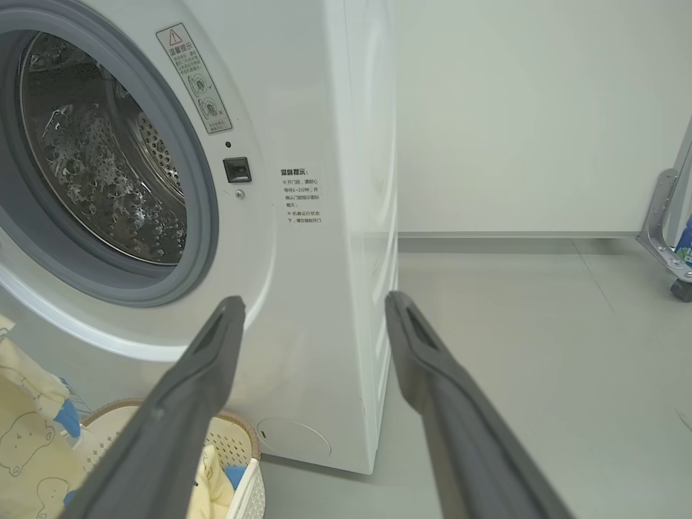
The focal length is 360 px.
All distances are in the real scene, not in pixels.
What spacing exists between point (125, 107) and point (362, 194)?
0.52m

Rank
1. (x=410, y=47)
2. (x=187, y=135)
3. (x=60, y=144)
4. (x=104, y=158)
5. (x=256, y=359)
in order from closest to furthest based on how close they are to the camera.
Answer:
(x=187, y=135) < (x=256, y=359) < (x=60, y=144) < (x=104, y=158) < (x=410, y=47)

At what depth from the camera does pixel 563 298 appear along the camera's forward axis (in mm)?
809

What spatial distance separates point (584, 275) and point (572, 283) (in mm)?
48

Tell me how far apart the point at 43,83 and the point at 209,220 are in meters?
0.33

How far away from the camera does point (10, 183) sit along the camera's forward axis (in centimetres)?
40.3

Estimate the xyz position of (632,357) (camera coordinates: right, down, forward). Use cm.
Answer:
(51.3, 17.5, 65.9)

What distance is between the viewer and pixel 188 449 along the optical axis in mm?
66

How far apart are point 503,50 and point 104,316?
818 millimetres

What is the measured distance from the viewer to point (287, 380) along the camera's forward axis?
0.41m

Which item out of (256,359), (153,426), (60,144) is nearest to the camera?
(153,426)

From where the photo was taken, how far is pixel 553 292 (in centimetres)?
82.4

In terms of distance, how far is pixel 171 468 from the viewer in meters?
0.06

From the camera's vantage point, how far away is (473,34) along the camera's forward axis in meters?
0.67

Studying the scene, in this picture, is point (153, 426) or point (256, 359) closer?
point (153, 426)

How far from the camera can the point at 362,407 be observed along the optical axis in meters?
0.41

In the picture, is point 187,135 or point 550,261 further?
point 550,261

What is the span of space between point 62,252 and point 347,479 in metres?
0.51

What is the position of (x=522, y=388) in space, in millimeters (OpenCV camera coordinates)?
(304, 223, 630)

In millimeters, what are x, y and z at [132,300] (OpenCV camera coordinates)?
(-273, 54, 430)

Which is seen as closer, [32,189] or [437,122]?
[32,189]

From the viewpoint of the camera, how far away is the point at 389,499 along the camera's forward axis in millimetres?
497

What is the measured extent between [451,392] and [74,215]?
0.59m
